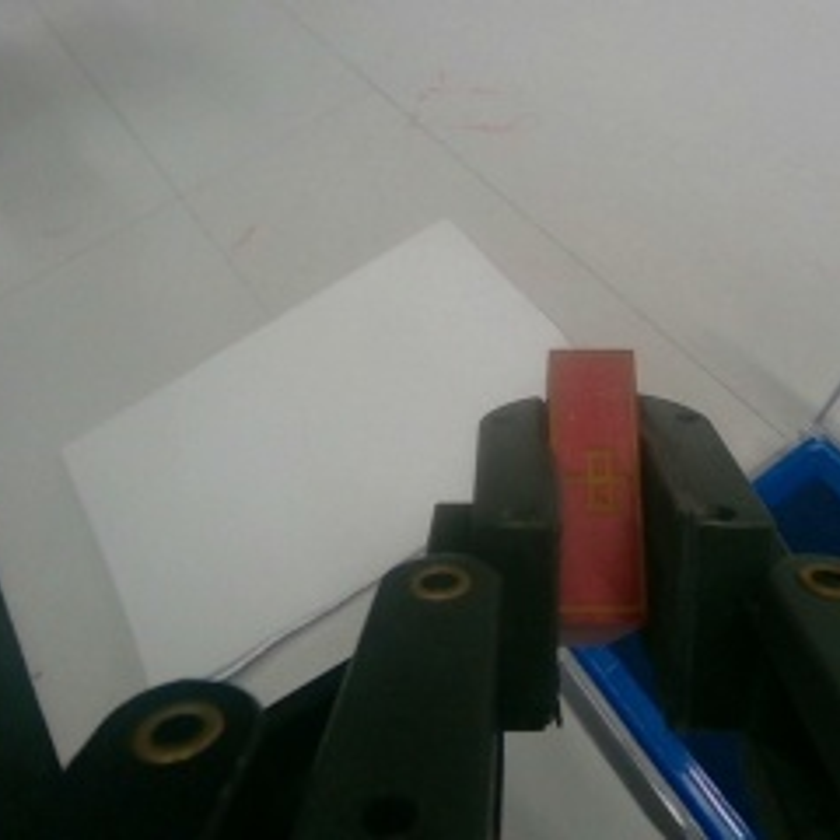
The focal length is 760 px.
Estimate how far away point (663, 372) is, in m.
0.23
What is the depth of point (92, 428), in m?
0.24
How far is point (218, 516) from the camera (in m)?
0.22
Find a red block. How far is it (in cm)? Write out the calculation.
Pixel: (589, 376)
Edge pixels: (590, 353), (605, 643)
Size in pixels = √((605 − 590)² + (643 − 353)²) = 290 px
Actual size ≈ 3.7 cm
Distance from the camera = focal length × actual size ÷ size in pixels = 760 × 3.7 ÷ 290 = 9.7 cm
